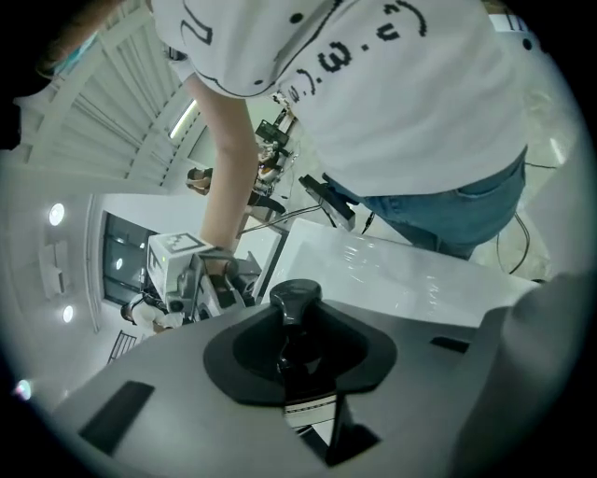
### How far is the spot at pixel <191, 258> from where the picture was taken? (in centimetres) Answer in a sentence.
From the lens, the spot at pixel <191, 258> is about 14.9 centimetres away.

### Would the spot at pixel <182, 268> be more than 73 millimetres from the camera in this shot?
Yes

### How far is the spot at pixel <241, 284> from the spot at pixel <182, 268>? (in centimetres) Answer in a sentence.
The segment joining the spot at pixel <241, 284> and the spot at pixel <182, 268> has a length of 8.5 centimetres.

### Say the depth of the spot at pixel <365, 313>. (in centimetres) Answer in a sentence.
The spot at pixel <365, 313> lies at roughly 7.5 centimetres from the camera.

